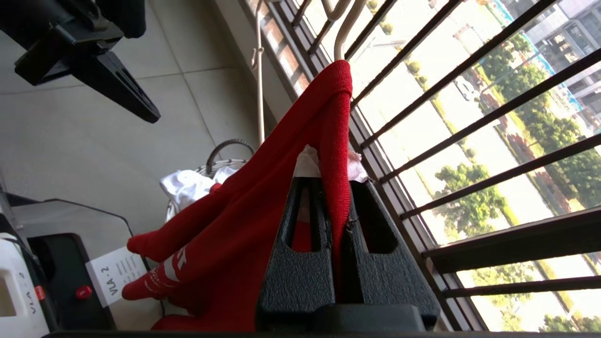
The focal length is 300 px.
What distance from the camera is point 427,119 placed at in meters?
0.82

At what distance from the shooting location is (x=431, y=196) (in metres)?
0.89

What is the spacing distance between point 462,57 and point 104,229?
91.1cm

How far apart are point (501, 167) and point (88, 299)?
0.95m

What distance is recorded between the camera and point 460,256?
845 mm

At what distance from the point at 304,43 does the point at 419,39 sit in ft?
1.45

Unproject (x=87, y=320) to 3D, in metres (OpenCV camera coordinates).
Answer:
(-0.437, 0.306, 0.608)

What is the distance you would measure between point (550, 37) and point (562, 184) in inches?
11.83

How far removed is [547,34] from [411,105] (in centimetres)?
31.5

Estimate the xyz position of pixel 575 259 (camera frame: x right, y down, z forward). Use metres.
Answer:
(0.590, 0.197, 0.656)

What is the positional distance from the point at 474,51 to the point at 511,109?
0.15 m

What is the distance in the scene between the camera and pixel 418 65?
0.80m

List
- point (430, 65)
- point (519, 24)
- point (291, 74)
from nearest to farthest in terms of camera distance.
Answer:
point (519, 24) → point (430, 65) → point (291, 74)

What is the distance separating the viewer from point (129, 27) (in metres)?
0.60

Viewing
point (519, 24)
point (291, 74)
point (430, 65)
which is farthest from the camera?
point (291, 74)

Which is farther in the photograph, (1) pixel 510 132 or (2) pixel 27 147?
(2) pixel 27 147

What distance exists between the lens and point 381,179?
3.181 ft

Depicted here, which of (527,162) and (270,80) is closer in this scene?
(527,162)

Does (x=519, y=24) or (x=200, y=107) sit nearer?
(x=519, y=24)

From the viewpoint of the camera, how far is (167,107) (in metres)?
1.14

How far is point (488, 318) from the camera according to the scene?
858 millimetres

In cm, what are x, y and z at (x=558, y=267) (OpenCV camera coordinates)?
(58.0, 22.4, 68.6)

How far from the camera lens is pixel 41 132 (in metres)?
0.93
